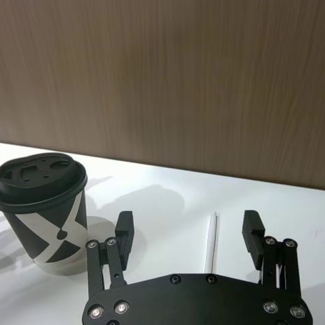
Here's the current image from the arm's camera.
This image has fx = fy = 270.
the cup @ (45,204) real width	3.1 inches.
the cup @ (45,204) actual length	4.7 inches.
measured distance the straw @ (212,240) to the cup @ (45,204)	7.5 inches.
